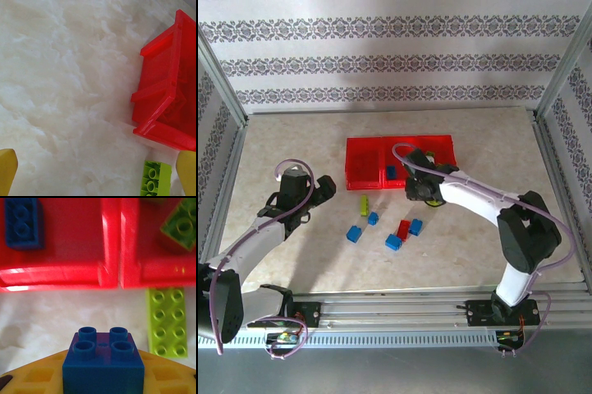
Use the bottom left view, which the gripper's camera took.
The estimated distance from the spot at column 144, row 237 to the green brick at column 188, row 222 is 1.6 inches.
The camera depth at the spot at column 119, row 352 is 2.6 inches.
The camera depth at the gripped brick at column 103, row 361 is 2.5 inches.
